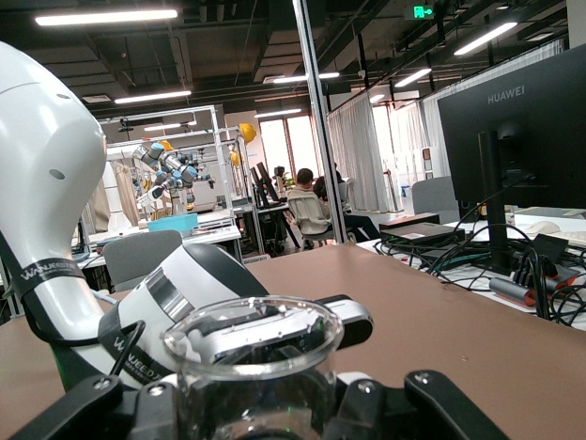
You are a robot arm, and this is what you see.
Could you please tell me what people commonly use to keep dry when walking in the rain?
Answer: An umbrella or raincoat
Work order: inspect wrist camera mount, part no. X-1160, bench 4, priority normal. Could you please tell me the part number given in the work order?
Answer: X-1160
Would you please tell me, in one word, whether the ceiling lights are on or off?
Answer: On
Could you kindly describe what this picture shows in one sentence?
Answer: A clear container sits between black gripper parts in front of a white robot arm at a brown table, in a lab-like room with a monitor, tangled cables and people seated in the background.
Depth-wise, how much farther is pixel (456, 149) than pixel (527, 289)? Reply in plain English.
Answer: Estimated 38.8 cm.
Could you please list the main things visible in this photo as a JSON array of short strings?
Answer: ["clear round container", "white robot arm", "black gripper parts", "brown tabletop", "computer monitor", "tangled cables", "chairs", "people", "curtains", "ceiling lights", "green exit sign"]
